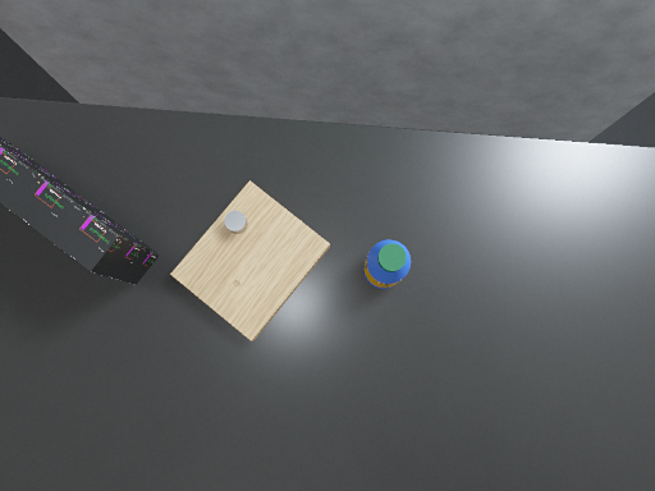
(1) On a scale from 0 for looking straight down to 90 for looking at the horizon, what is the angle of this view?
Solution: ~9 deg.
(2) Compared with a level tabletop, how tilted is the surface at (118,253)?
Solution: ~90 deg.
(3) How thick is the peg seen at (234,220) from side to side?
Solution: ~1.0 inches.
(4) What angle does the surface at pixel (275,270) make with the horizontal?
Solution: ~0 deg.
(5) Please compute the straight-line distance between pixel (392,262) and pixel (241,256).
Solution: ~7.7 inches.
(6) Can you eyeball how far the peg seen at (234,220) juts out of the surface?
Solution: ~0.8 inches.
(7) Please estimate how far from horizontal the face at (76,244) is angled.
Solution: ~0 deg.
